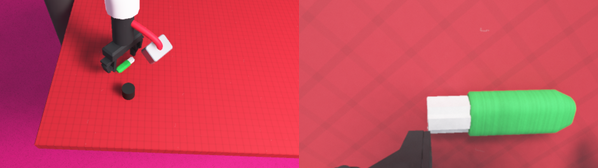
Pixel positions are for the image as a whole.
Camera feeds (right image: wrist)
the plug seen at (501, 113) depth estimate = 3.8 in
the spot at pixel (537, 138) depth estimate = 4.7 in
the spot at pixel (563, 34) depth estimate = 3.8 in
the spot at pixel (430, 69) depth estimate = 3.9 in
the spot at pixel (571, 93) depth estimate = 4.3 in
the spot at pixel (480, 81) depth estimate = 4.0 in
